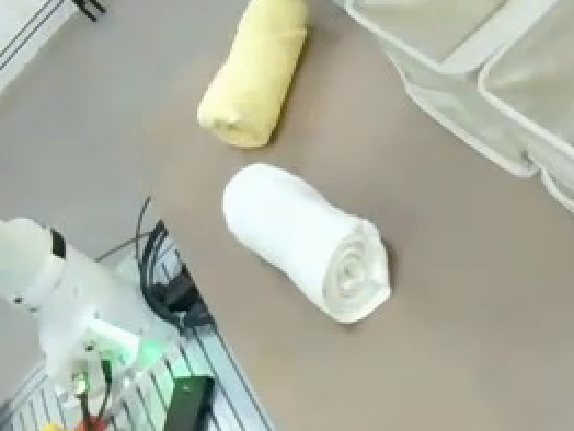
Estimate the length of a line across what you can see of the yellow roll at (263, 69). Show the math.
True size ≈ 8.3 cm
Edge pixels: (229, 52), (290, 82)
Size in the image = √((290 - 229)² + (82 - 52)²) = 68 px
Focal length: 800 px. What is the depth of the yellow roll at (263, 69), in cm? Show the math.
Depth = focal length · true size / size in the image = 800 · 8.3 / 68 = 97.6 cm
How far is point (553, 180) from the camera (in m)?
0.611
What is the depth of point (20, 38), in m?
3.867
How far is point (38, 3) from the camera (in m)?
3.816
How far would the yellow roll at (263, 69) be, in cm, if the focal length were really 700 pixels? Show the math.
Depth = focal length · true size / size in the image = 700 · 8.3 / 68 = 85.4 cm
